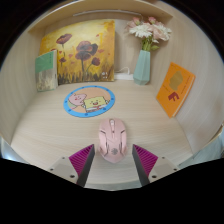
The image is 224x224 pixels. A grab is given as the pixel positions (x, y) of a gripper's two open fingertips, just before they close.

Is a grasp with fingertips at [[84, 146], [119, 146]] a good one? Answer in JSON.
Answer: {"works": false, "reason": "finger_hits_object"}

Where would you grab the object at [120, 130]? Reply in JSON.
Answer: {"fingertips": [[95, 139], [129, 139]]}

